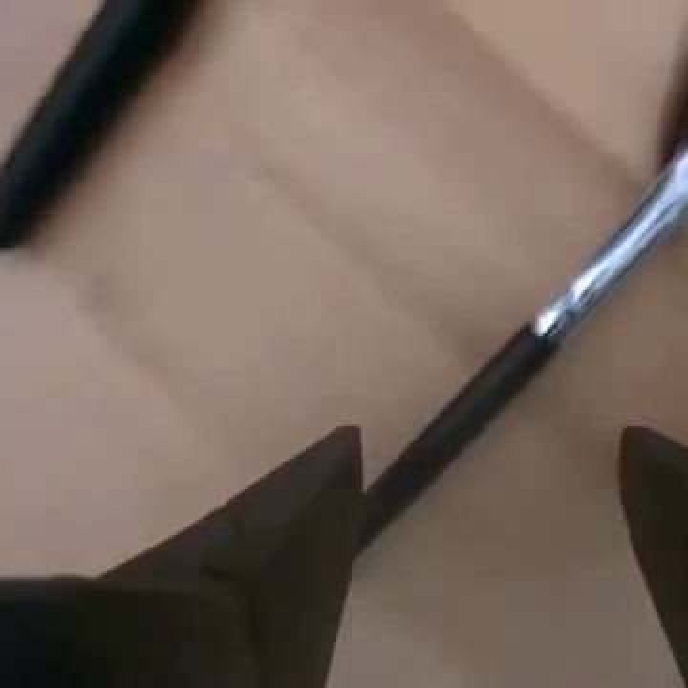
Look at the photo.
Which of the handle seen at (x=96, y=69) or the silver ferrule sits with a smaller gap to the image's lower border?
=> The silver ferrule
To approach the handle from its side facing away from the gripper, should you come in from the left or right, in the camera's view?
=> Left
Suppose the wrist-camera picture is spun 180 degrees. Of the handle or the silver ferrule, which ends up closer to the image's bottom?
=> The handle
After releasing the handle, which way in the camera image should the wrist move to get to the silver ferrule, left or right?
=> Right
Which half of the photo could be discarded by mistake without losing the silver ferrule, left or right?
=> Left
